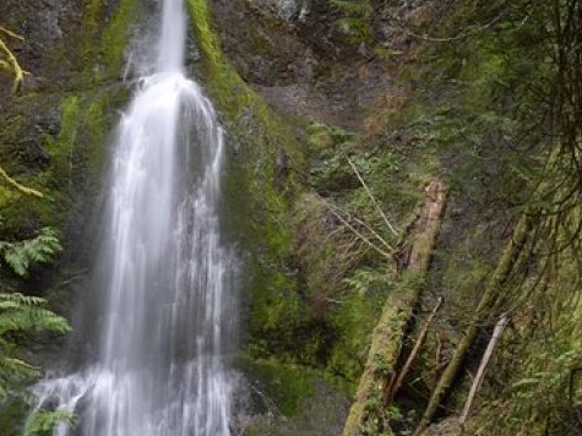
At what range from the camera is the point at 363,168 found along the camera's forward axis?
395 inches

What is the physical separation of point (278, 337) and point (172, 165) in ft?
11.9

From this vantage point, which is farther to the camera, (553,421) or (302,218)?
(302,218)

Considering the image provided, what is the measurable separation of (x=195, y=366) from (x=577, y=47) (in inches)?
398

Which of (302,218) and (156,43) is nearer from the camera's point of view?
(302,218)

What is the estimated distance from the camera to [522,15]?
3.00 meters

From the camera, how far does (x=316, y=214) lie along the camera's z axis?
10601 mm

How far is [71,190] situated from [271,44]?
20.9ft

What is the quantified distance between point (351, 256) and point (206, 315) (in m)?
4.04

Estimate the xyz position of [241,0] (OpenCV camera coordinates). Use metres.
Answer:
(-1.10, -4.90, 17.86)

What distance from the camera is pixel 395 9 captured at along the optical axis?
57.1 ft

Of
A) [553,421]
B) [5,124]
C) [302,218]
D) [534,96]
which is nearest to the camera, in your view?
[534,96]

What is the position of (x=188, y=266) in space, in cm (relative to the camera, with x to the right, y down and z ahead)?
(-168, 79, 1304)

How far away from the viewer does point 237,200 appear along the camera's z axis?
13.6 meters

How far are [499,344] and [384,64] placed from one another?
12.4 meters

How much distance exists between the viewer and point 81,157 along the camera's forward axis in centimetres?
1363

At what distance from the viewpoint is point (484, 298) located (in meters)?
5.99

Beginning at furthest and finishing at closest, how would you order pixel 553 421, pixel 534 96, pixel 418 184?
pixel 418 184
pixel 553 421
pixel 534 96

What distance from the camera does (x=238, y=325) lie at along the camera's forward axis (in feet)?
41.0

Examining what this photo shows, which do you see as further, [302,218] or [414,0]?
[414,0]

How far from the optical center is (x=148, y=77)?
15404 mm

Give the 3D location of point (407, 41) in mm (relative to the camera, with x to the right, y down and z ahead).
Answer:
(2285, -3498, 15946)

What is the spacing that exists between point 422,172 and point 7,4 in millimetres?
13035
